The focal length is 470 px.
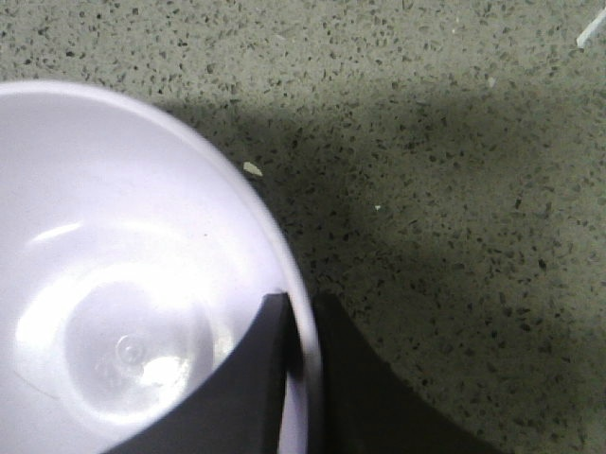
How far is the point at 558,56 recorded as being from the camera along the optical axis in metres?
0.162

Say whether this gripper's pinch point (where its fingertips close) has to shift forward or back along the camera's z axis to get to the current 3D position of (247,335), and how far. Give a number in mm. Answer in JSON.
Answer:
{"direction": "back", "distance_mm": 26}

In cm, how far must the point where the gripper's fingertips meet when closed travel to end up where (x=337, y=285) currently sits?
3.6

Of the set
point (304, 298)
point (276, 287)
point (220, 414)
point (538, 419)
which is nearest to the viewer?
point (220, 414)

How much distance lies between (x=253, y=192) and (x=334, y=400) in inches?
2.15

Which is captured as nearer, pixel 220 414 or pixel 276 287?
pixel 220 414

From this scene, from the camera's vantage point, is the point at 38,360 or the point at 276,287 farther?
the point at 38,360

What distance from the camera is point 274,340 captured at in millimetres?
92

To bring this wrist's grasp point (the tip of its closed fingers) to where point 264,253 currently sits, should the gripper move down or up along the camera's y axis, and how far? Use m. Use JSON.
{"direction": "up", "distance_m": 0.019}

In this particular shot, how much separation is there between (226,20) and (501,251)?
12.3 centimetres

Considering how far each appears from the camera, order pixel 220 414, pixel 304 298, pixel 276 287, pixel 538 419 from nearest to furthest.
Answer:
pixel 220 414
pixel 304 298
pixel 276 287
pixel 538 419

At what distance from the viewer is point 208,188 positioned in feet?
0.426

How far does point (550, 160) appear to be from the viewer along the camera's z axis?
6.17 inches

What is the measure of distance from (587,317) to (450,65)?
0.093m

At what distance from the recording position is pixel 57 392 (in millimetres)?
152

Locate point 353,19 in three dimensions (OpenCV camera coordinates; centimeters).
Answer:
(1.8, -6.8, 16.7)

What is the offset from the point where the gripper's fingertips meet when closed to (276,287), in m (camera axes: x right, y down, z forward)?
(-0.007, -0.010, 0.003)

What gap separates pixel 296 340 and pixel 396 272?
64mm

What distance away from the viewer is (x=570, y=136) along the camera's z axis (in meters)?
0.158

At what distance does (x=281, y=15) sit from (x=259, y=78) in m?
0.024

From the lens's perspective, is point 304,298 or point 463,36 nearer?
point 304,298

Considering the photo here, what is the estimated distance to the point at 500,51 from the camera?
0.535 feet

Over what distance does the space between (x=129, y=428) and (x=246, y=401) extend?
99mm

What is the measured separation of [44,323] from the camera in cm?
15.4

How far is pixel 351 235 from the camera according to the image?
0.156m

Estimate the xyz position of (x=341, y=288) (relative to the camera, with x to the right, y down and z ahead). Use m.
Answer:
(0.012, 0.025, 0.154)

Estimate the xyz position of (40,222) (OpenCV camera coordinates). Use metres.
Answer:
(-0.083, 0.003, 0.150)
